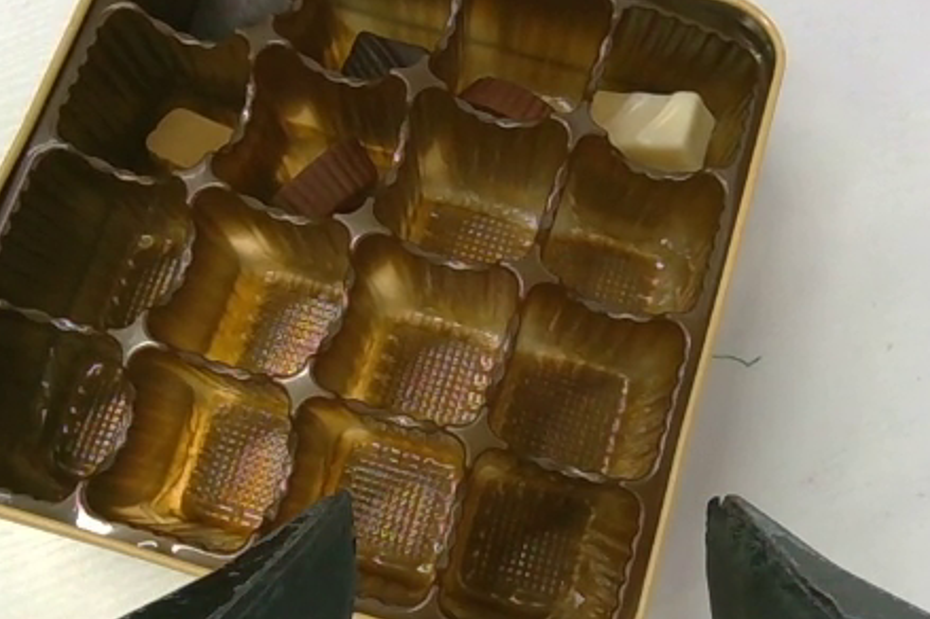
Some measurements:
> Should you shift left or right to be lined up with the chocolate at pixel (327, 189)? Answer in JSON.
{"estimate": "left"}
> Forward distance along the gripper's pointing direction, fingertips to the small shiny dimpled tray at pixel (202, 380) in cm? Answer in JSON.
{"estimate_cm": 7.7}
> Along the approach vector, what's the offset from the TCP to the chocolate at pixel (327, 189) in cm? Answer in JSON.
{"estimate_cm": 12.3}
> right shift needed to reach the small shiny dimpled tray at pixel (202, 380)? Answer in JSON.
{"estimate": false}
